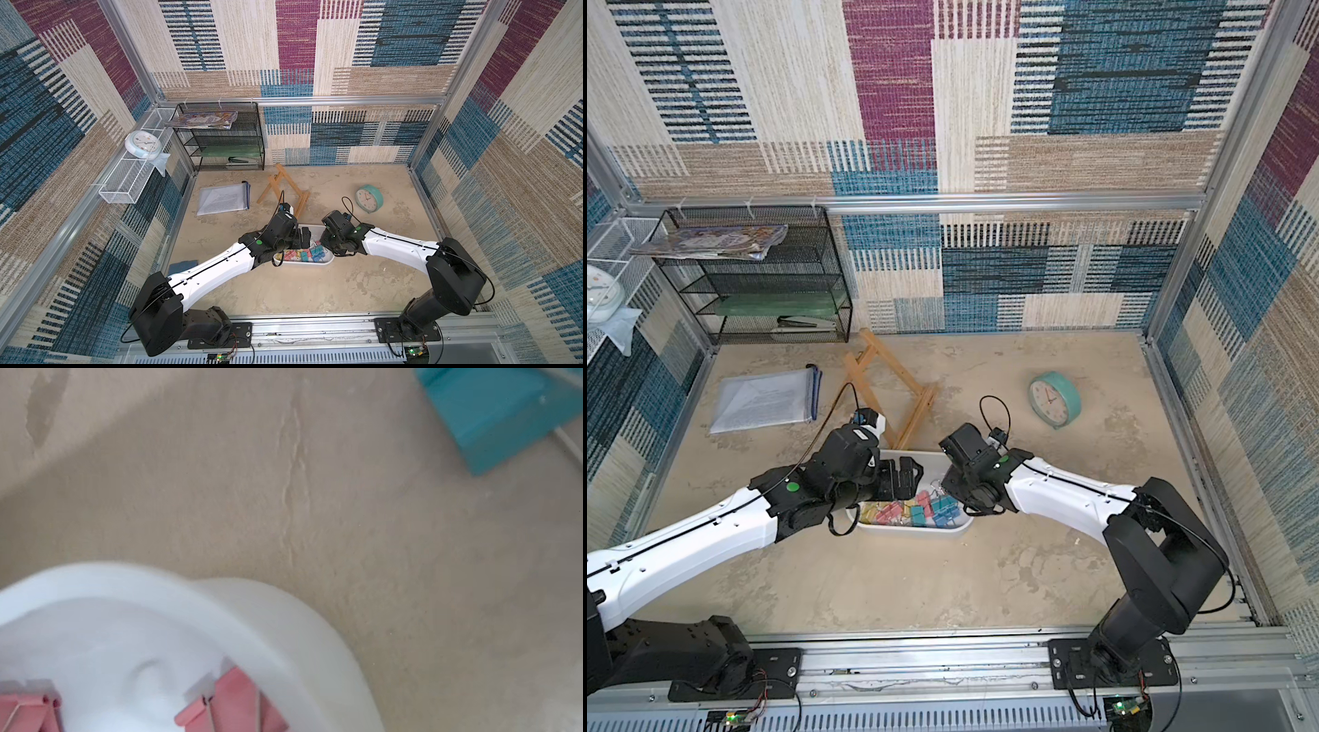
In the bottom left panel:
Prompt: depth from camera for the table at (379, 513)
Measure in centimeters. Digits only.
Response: 12.6

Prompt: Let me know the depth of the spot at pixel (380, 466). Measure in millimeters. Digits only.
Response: 125

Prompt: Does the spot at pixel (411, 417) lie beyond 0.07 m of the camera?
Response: yep

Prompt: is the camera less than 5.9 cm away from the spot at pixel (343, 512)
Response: nope

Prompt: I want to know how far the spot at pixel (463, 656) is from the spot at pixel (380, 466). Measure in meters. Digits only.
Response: 0.050

